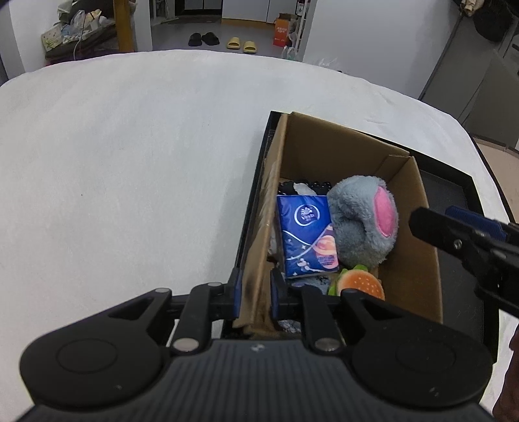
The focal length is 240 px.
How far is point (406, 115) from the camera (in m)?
0.44
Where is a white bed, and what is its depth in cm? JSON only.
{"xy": [129, 162], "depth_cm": 27.7}
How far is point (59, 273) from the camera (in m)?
0.19
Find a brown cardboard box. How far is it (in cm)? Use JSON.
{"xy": [418, 259], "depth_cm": 16.7}
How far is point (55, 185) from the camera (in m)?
0.24
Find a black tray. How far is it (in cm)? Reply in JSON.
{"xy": [454, 194], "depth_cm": 30.9}
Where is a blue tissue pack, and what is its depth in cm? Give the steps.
Pixel: (306, 237)
Edges: (303, 195), (312, 274)
Size in the image = √((312 − 303)² + (274 − 195)²) = 80 px
Actual size ≈ 6.3 cm
Depth = focal length × actual size ÷ size in the image = 240 × 6.3 ÷ 80 = 18.9 cm
